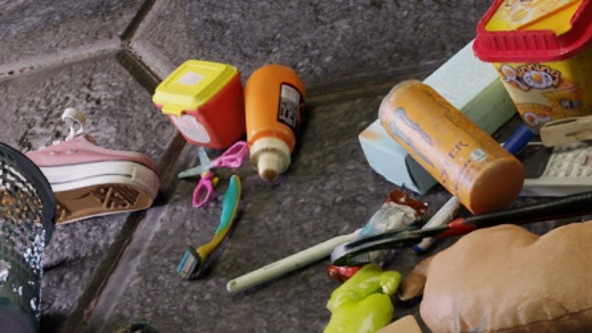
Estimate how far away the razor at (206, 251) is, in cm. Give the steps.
Edges: (241, 178), (180, 278)
True size across the view ≈ 11.5 cm
Apparent size = √((241 − 180)² + (278 − 178)²) = 117 px
Focal length ≈ 1220 px
Distance from the camera = focal length × true size / apparent size = 1220 × 11.5 / 117 = 119.9 cm
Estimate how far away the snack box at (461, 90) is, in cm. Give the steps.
Edges: (377, 173), (497, 73)
True size across the view ≈ 15.0 cm
Apparent size = √((497 − 377)² + (173 − 73)²) = 156 px
Distance from the camera = focal length × true size / apparent size = 1220 × 15.0 / 156 = 117.3 cm
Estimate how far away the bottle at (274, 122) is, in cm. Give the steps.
Edges: (273, 64), (273, 180)
True size across the view ≈ 12.1 cm
Apparent size = 180 − 64 = 116 px
Distance from the camera = focal length × true size / apparent size = 1220 × 12.1 / 116 = 127.3 cm
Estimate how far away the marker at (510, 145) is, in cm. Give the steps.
Edges: (530, 128), (414, 251)
True size across the view ≈ 14.8 cm
Apparent size = √((530 − 414)² + (251 − 128)²) = 169 px
Distance from the camera = focal length × true size / apparent size = 1220 × 14.8 / 169 = 106.8 cm
